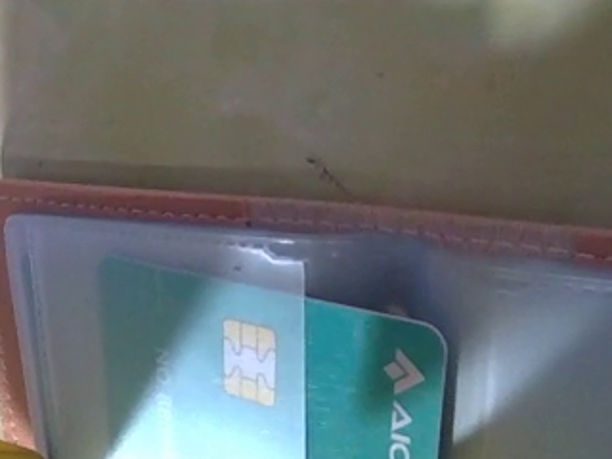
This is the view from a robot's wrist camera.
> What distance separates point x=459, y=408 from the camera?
9.1 cm.
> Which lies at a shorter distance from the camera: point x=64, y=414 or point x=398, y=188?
Point x=398, y=188.
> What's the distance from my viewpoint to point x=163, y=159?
11.3 cm.
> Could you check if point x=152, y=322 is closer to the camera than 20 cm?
Yes.
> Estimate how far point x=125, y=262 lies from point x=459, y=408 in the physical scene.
5.3 cm.
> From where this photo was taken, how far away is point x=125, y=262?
11.1 cm.
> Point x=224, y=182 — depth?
10.8 cm.
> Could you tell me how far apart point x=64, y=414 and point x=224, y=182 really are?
5.2 cm.
